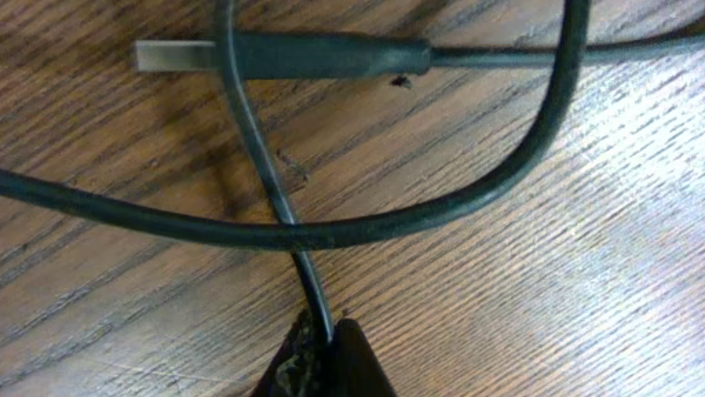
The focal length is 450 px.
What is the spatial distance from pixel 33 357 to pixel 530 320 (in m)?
0.114

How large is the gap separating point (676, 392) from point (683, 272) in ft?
0.125

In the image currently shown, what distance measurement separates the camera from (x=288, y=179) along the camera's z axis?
0.303 ft

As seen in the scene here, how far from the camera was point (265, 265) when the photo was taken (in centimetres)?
9.7

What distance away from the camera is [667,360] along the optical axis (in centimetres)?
12.7

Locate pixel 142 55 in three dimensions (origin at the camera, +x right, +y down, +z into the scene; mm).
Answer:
(-39, -26, 80)

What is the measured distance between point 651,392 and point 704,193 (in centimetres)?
5.8

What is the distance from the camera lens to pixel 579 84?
0.099 metres

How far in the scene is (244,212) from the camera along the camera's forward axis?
0.092 metres

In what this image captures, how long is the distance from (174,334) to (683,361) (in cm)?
13.6

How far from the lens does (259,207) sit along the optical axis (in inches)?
3.65

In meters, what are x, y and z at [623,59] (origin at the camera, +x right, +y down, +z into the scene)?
(0.060, -0.031, 0.099)

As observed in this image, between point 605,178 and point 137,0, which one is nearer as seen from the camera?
point 137,0

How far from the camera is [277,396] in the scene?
0.206 feet

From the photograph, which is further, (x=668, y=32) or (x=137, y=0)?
(x=668, y=32)

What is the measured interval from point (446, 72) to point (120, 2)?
0.064m

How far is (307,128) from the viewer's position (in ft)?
0.296

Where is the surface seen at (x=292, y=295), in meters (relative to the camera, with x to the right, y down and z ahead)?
(-0.013, 0.021, 0.100)

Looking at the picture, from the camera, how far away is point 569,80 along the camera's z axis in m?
0.084

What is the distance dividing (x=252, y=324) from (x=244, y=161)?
0.121 feet
